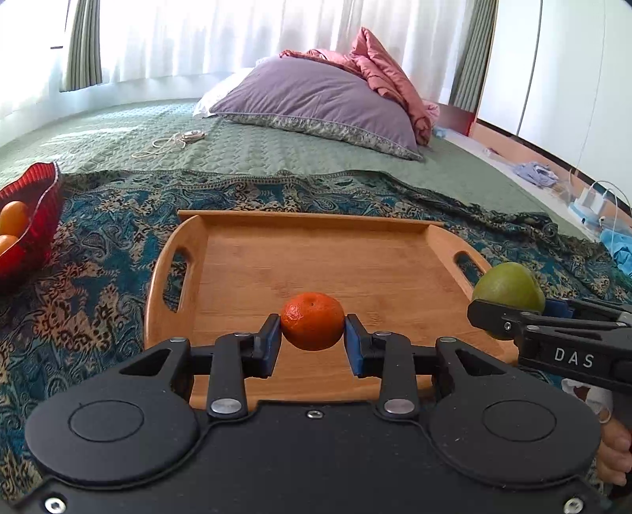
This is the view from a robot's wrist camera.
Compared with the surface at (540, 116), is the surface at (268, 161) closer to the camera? yes
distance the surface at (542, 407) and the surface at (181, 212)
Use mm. The estimated distance from the surface at (181, 212) to the surface at (542, 407) is 375 millimeters.
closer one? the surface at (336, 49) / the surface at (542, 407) Between the surface at (542, 407) and the surface at (336, 49), the nearer to the camera turns out to be the surface at (542, 407).
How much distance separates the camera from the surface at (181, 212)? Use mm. The distance from the camera to the surface at (181, 212) is 339 millimeters.
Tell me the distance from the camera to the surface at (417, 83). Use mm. The surface at (417, 83) sits 1432 millimeters from the camera.
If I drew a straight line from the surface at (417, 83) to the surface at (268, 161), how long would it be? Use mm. Taking depth into account, the surface at (417, 83) and the surface at (268, 161) are 1322 millimeters apart.
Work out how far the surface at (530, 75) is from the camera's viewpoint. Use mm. Relative to the camera, the surface at (530, 75) sits at a depth of 941 millimeters.
